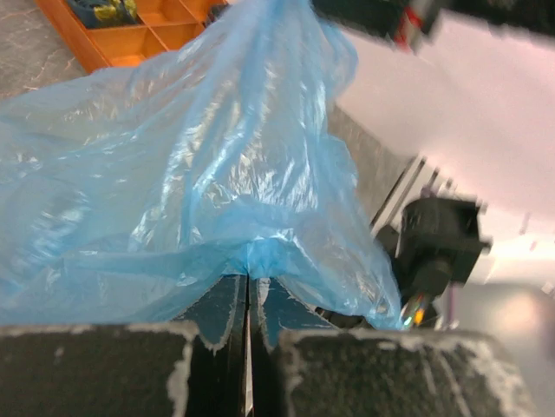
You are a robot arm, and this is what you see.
Okay, the spot at pixel (1, 386) versus the spot at pixel (402, 77): which one's closer to the camera?

the spot at pixel (1, 386)

Okay, the spot at pixel (4, 55) versus the spot at pixel (520, 333): which one's closer to the camera?

the spot at pixel (4, 55)

Okay, the spot at pixel (22, 56) versus the spot at pixel (517, 319): which one's closer to the camera?

the spot at pixel (22, 56)

How far is the spot at pixel (441, 217) from me, looking through this camera?

36.2 centimeters

Now find how far the spot at pixel (22, 56) is from the spot at pixel (402, 77).

54.7 centimeters

distance from the spot at pixel (441, 217) to the spot at pixel (1, 386)?

37.7 centimeters

